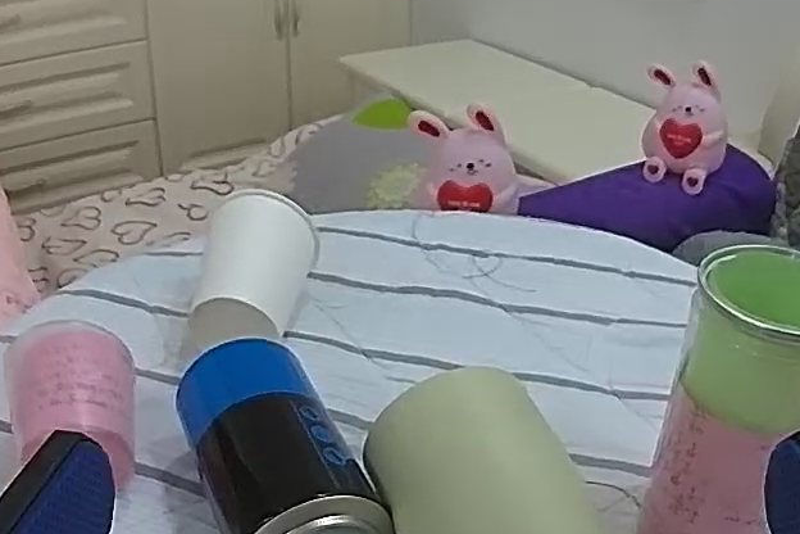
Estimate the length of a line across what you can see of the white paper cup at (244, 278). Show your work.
Real span ≈ 5.8 cm
Endpoints: (203, 269), (302, 292)
Span in pixels = √((302 - 203)² + (292 - 269)²) = 102 px
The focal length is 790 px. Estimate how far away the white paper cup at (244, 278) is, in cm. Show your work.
Distance from the camera = focal length · real span / span in pixels = 790 · 5.8 / 102 = 44.9 cm
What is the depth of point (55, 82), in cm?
182.5
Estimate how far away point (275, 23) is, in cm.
211.5
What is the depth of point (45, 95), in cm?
182.3
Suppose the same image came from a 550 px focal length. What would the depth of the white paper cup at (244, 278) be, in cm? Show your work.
Distance from the camera = focal length · real span / span in pixels = 550 · 5.8 / 102 = 31.3 cm
